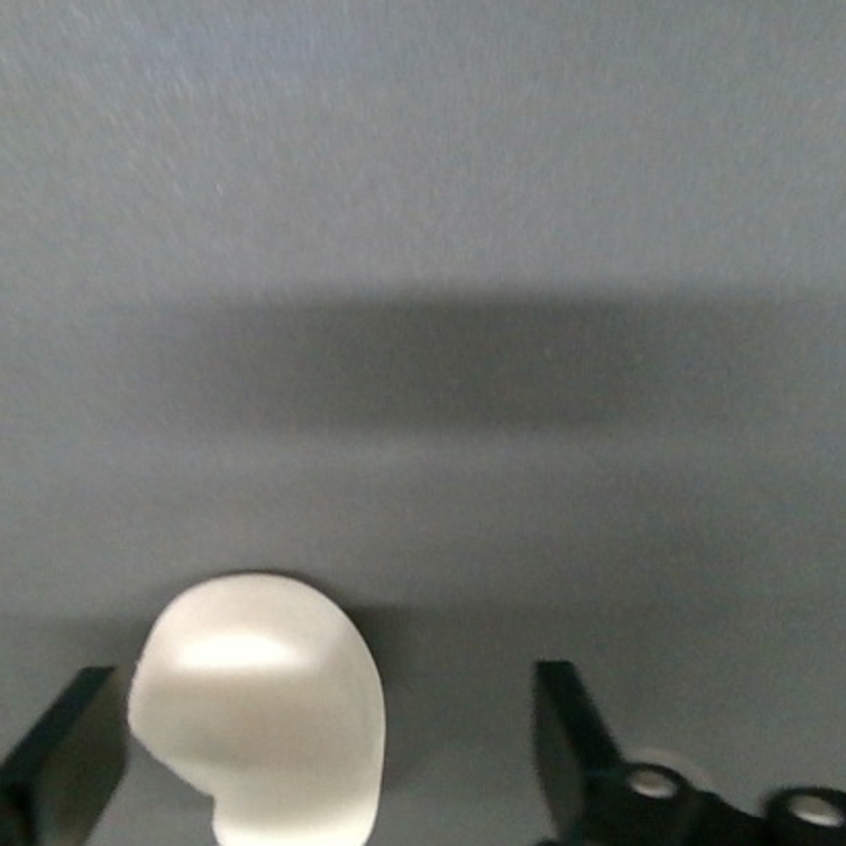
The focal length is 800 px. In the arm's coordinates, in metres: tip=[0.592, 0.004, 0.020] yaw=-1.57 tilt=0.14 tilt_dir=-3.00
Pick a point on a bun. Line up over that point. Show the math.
Bun: pixel (263, 725)
Where the gripper would land: (331, 723)
Offset right in the image: about -0.013 m
Offset up in the image: about 0.006 m
Image right, in the arm's axes = (cos(yaw), sin(yaw)) = (cos(-1.57), sin(-1.57)) = (0.001, -1.000)
Image up, in the arm's axes = (-sin(yaw), cos(yaw)) = (1.000, 0.001)
Move = offset right * image right + offset up * image up = -0.013 * (0.001, -1.000) + 0.006 * (1.000, 0.001) = (0.006, 0.013) m
Target = tip + move = (0.592, 0.004) + (0.006, 0.013) = (0.598, 0.017) m
Length of the move = sqrt(0.006^2 + 0.013^2) = 0.014 m
Lined up before the move (within 0.02 m)? 0.014 < 0.02, so yes
